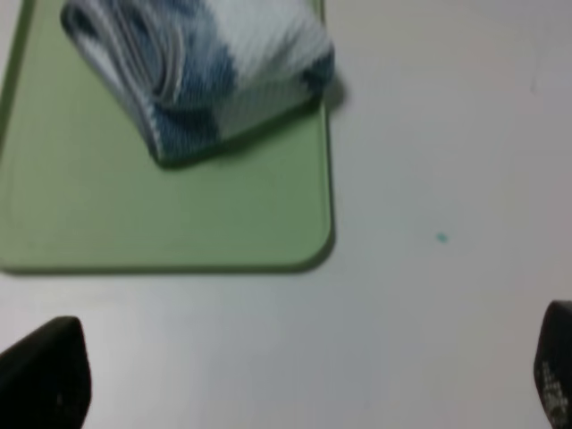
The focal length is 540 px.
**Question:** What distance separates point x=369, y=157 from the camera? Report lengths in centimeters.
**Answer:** 45.1 centimeters.

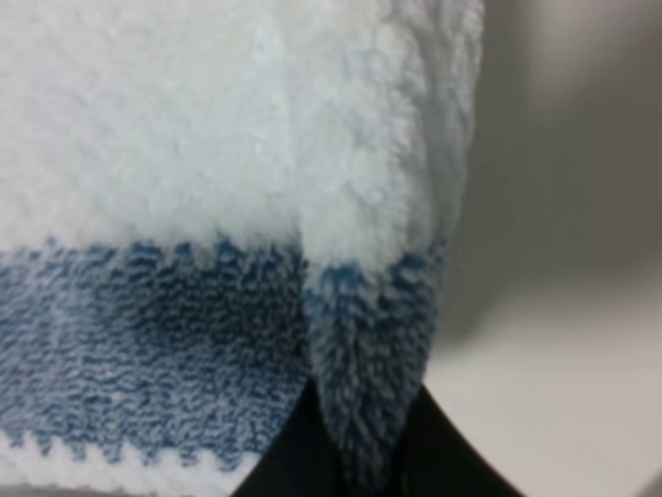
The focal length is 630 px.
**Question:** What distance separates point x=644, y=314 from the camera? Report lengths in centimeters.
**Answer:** 15.8 centimeters.

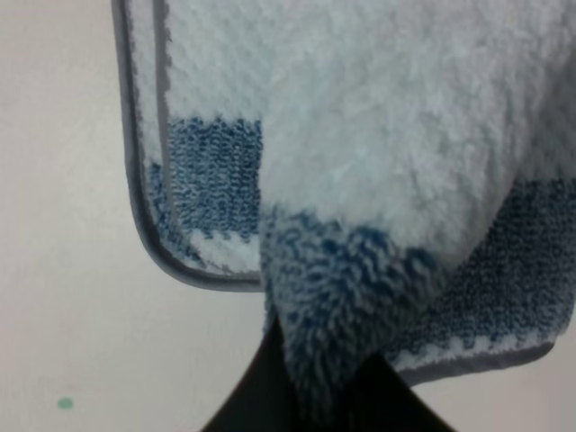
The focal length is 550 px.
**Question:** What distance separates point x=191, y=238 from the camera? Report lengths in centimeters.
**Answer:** 22.9 centimeters.

